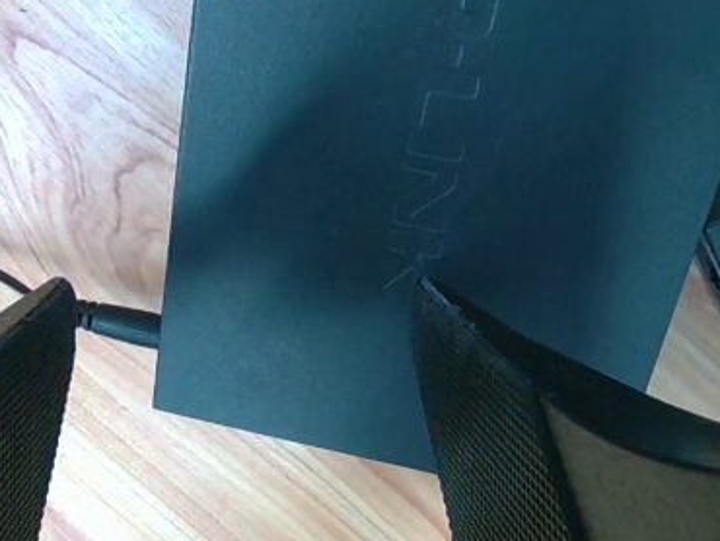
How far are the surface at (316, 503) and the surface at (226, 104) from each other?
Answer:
11.6 cm
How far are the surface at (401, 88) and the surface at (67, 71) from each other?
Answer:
8.2 cm
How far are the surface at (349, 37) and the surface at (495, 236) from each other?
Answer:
4.6 cm
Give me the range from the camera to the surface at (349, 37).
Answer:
13.5 cm
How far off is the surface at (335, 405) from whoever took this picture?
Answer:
16.5 cm
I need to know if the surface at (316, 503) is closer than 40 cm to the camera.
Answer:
yes
